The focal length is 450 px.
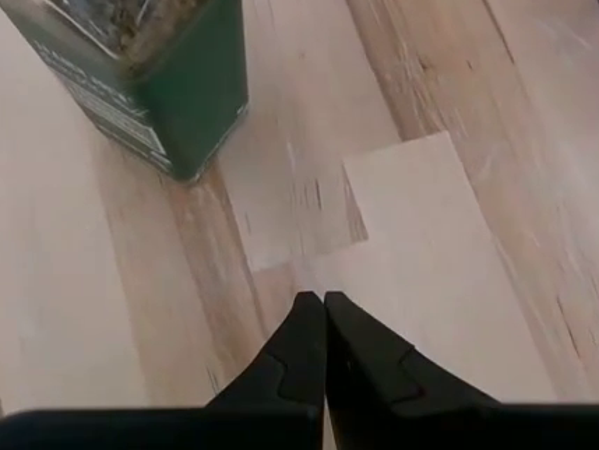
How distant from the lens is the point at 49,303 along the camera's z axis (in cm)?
15.2

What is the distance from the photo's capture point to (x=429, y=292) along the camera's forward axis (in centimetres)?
16.2

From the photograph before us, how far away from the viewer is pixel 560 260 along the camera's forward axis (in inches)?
6.63

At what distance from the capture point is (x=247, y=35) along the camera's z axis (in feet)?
0.600

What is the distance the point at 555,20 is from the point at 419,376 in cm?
18.9

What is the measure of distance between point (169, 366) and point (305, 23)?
0.142 meters

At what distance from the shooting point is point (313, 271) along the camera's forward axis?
0.529 ft

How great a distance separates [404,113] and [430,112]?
1.1 cm

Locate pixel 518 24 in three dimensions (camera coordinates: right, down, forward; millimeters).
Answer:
(90, -83, 192)

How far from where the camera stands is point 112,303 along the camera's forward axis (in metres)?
0.154

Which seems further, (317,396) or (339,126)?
(339,126)

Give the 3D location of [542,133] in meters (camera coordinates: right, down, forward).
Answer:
(0.094, -0.035, 0.181)

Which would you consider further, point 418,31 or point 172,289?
point 418,31

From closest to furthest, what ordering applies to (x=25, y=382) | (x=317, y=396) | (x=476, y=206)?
(x=317, y=396)
(x=25, y=382)
(x=476, y=206)

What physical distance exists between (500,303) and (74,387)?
0.489 ft

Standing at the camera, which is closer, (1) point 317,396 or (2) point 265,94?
(1) point 317,396

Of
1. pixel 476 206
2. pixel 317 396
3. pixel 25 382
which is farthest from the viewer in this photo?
pixel 476 206

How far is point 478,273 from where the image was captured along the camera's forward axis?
0.165m

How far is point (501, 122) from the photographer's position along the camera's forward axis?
0.593ft

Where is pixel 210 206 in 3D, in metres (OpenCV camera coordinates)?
(-0.033, -0.007, 0.165)

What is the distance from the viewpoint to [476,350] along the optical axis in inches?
6.24

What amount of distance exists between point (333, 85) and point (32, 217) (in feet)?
0.400
